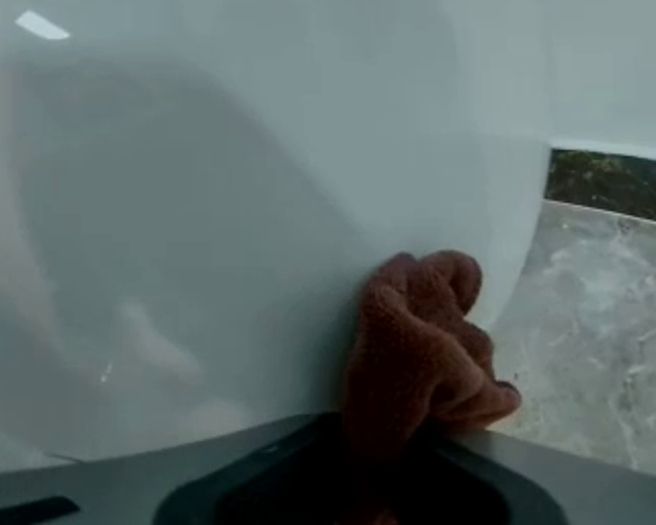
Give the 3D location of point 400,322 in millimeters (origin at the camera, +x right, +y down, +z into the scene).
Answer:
(21, 18, 88)

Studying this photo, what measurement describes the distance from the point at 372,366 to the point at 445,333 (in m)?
0.024

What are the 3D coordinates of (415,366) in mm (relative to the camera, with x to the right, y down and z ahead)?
(24, 30, 83)

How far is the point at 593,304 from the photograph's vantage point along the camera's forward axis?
0.277 meters

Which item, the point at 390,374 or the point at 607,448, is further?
the point at 607,448

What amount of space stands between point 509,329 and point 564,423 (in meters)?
0.122

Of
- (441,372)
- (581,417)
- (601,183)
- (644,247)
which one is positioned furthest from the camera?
(601,183)

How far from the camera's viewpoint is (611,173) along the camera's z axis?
1.047 ft

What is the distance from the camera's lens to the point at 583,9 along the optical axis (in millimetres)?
224

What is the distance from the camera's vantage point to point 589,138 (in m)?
0.318

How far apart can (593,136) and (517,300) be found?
0.255 meters

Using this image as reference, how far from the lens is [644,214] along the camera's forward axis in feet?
1.003

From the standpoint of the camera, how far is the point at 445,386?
0.084m

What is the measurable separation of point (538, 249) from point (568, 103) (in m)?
0.209

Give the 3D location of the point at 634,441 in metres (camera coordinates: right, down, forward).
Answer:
(0.258, 0.159, 0.167)

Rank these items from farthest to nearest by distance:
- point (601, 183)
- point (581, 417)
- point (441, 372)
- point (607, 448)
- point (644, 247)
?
point (601, 183) > point (644, 247) > point (581, 417) > point (607, 448) > point (441, 372)

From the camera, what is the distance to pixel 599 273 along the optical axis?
0.298 metres

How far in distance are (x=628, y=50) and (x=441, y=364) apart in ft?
1.406

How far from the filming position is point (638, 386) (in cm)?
19.5

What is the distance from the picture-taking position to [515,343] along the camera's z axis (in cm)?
29.7

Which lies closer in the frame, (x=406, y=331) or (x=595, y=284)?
(x=406, y=331)

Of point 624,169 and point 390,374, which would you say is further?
point 624,169

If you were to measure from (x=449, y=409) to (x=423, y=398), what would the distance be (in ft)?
0.042
